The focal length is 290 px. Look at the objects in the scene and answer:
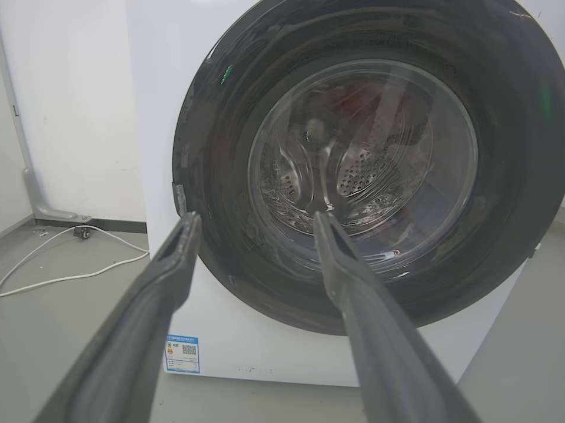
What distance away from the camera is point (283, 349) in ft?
1.87

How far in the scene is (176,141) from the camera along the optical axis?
0.35 m

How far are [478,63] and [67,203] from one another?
131.8 centimetres

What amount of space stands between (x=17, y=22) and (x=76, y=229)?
72.2cm

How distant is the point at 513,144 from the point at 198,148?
0.38 m

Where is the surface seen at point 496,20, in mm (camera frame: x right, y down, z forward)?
(216, -193, 286)

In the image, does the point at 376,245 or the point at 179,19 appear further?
the point at 376,245

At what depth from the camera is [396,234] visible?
1.540ft

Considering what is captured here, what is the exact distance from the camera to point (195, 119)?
1.112 feet

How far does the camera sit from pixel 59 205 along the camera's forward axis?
1.08 meters

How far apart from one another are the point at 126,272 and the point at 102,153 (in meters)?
0.43

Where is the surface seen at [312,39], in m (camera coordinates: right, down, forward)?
(0.033, -0.189, 0.310)

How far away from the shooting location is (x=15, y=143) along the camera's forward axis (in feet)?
2.97

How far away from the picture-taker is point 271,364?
0.59 metres

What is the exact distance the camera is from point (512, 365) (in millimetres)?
722

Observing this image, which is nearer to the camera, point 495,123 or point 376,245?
point 495,123

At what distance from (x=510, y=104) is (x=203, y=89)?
1.145 ft

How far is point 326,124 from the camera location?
409 millimetres

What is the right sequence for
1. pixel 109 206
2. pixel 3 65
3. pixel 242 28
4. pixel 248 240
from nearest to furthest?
1. pixel 242 28
2. pixel 248 240
3. pixel 3 65
4. pixel 109 206

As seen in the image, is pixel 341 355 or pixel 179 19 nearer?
pixel 179 19

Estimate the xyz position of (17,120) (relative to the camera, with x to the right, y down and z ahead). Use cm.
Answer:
(-90.7, -31.3, 89.7)

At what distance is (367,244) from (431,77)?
25.9 centimetres

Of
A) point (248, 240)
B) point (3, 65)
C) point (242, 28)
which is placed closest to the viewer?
point (242, 28)
